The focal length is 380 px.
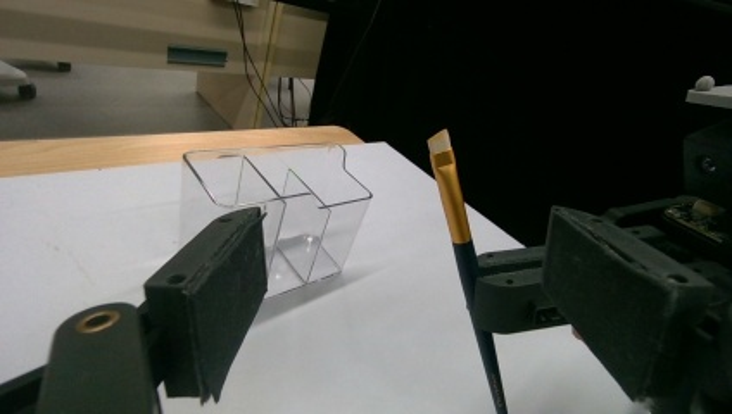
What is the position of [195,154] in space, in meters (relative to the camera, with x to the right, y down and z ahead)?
(-0.109, -0.034, 0.238)

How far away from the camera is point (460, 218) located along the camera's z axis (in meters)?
0.14

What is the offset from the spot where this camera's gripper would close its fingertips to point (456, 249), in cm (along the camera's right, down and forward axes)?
(2.4, 0.8, 2.7)

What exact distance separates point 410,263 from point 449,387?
132 mm

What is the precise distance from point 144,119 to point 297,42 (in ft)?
2.41

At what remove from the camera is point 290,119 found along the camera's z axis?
1.83 m

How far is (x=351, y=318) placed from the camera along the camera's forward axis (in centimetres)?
30.0

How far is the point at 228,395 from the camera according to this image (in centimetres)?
22.3

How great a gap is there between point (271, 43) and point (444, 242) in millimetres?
1346

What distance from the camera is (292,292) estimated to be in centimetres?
30.4

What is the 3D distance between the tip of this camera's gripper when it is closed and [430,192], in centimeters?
42.4

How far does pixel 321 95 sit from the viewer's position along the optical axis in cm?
154.9

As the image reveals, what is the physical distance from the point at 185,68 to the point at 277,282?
1348 mm

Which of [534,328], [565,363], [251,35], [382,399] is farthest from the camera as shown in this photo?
[251,35]

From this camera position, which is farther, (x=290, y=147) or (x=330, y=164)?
(x=330, y=164)

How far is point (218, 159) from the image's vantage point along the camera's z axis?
255 millimetres

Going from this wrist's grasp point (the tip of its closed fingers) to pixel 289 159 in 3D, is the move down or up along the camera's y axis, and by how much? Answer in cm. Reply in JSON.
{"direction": "up", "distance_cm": 4.5}

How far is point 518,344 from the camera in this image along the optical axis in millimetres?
334

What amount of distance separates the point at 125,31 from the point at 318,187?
1232 mm

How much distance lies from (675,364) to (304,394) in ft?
0.72

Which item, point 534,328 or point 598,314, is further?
point 534,328

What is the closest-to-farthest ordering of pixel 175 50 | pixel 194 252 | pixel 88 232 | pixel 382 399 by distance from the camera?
1. pixel 194 252
2. pixel 382 399
3. pixel 88 232
4. pixel 175 50

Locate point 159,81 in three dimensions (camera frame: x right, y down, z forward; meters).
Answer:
(-1.072, -0.651, 1.931)

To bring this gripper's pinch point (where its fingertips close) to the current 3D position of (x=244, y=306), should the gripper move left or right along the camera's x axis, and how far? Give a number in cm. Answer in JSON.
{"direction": "left", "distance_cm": 3.6}

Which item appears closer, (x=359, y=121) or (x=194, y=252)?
(x=194, y=252)

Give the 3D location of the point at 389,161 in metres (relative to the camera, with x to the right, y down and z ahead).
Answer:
(0.035, -0.070, 0.573)

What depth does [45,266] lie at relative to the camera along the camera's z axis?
25.3 centimetres
